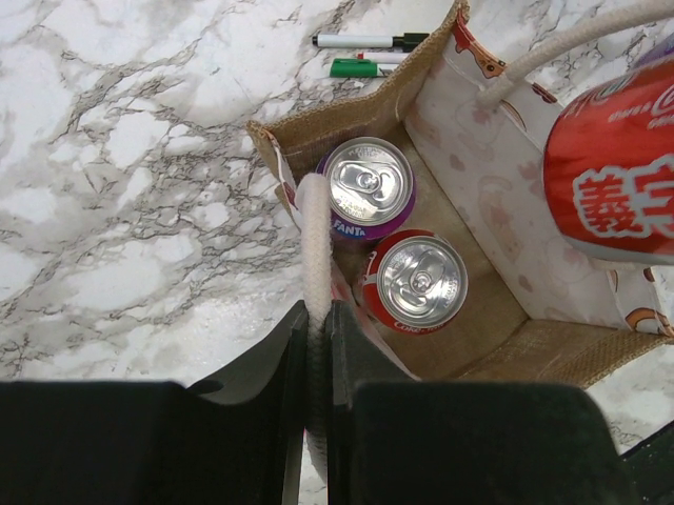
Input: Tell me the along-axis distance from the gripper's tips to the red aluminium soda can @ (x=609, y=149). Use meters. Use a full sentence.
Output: The along-axis distance from the fingertips to the red aluminium soda can @ (x=609, y=149) works out to 0.015 m.
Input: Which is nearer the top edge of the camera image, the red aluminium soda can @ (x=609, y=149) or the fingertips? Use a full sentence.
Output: The red aluminium soda can @ (x=609, y=149) is closer to the top edge than the fingertips.
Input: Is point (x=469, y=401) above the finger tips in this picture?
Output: No.
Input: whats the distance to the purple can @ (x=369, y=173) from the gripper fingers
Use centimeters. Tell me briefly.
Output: The purple can @ (x=369, y=173) sits 12.0 cm from the gripper's fingertips.
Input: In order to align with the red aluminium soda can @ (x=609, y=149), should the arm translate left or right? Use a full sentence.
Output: Relative to my fingers, the red aluminium soda can @ (x=609, y=149) is on my right.
